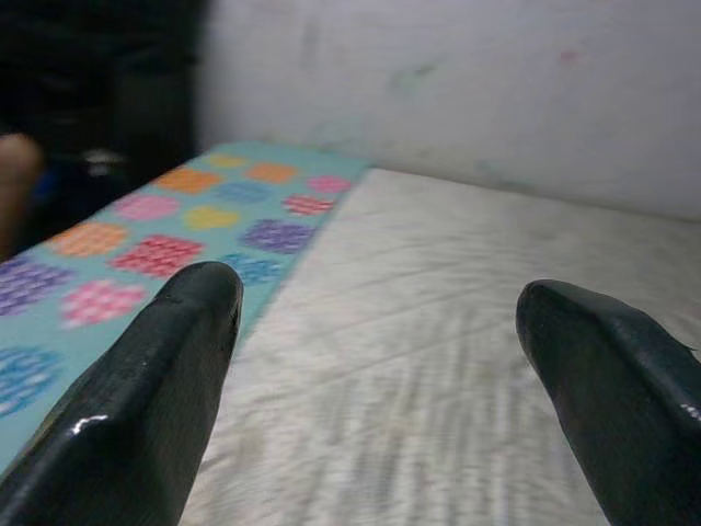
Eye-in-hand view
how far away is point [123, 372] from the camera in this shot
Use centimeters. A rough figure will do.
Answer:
about 6 cm
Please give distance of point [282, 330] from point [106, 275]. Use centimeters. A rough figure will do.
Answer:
about 34 cm
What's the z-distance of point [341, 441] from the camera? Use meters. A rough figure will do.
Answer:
about 0.54 m
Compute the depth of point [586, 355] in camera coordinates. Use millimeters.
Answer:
about 77 mm
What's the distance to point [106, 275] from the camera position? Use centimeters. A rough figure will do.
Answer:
about 79 cm
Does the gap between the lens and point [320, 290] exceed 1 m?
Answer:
no
